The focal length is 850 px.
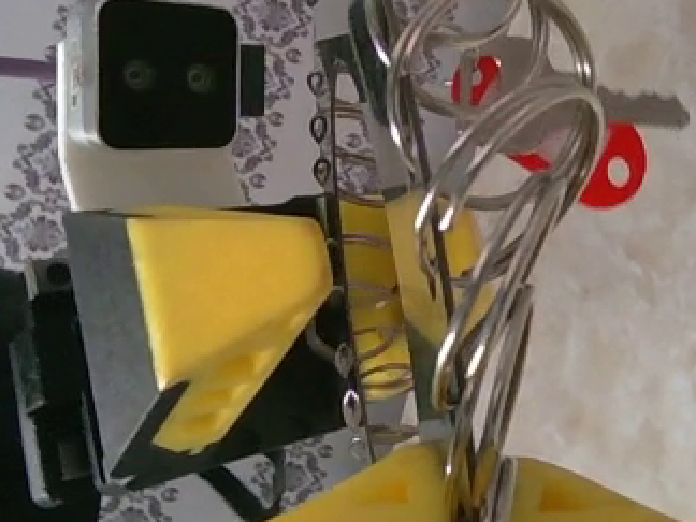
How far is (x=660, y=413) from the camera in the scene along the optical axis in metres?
0.451

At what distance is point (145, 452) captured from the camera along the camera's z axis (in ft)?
0.596

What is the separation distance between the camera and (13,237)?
2.452ft

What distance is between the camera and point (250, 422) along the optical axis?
0.733 ft

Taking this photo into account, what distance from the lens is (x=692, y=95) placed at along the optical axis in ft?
1.567

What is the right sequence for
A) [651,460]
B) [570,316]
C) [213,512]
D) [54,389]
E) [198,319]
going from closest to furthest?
[198,319]
[54,389]
[651,460]
[570,316]
[213,512]

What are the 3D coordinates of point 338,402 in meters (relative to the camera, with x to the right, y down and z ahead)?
(-0.002, 0.038, 0.234)

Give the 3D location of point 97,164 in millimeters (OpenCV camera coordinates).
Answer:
(-66, -26, 235)

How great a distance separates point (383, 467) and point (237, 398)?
0.317 ft

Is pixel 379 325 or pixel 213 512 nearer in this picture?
pixel 379 325

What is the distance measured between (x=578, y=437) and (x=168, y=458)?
38.2cm

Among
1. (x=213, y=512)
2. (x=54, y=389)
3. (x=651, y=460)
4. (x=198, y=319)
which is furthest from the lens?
(x=213, y=512)

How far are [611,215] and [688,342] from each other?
12.0cm

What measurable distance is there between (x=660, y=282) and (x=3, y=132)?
54.3 centimetres

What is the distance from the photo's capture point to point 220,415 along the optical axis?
18.4cm

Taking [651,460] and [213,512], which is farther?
[213,512]

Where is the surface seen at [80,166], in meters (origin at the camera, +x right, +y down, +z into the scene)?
(-0.070, -0.025, 0.234)

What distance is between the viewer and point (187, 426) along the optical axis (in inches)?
7.15

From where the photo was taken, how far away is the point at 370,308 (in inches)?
8.52

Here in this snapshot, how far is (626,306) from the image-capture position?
0.501 metres

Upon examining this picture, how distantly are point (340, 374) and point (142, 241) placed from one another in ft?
0.258

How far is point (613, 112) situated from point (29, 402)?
1.468 feet
